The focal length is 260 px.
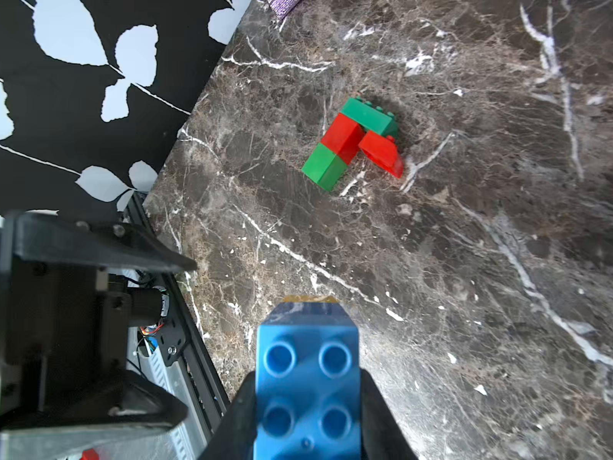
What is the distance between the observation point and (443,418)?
224 mm

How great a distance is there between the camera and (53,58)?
0.438 m

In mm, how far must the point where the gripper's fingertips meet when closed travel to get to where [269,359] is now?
24

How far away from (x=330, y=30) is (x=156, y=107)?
0.408 meters

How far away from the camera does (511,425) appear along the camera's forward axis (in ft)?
0.657

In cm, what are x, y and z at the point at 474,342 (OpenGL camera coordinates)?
(14.6, -9.1, -22.3)

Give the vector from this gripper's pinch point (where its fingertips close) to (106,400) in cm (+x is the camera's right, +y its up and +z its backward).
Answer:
(-11.9, -4.2, -5.6)

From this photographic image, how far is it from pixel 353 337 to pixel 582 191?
24.5 centimetres

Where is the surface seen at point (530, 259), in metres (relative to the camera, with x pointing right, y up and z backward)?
(0.184, -0.023, -0.214)

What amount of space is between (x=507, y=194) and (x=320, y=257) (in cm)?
19.4

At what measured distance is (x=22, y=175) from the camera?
19.50 inches

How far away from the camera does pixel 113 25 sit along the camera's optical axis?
0.460m

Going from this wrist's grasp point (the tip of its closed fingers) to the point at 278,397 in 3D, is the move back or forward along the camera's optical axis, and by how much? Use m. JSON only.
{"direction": "back", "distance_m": 0.017}

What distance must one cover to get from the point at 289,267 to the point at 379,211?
0.134 meters

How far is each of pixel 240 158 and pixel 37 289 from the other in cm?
33.9

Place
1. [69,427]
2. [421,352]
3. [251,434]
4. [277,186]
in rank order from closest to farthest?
[251,434] → [69,427] → [421,352] → [277,186]

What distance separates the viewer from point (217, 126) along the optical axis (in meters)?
0.494

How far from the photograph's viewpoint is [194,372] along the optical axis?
0.403 meters

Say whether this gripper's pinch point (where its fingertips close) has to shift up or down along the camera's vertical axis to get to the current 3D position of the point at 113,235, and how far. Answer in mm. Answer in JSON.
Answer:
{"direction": "up", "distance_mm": 49}

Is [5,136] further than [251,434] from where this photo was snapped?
Yes

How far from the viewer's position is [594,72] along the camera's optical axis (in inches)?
8.52

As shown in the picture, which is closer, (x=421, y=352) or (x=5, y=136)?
(x=421, y=352)

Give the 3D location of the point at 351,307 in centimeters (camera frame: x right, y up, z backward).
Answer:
(5.0, -8.0, -28.6)

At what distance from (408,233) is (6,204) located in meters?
0.742

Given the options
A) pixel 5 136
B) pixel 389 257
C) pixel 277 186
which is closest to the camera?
pixel 389 257

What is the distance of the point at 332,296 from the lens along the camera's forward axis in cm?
29.5
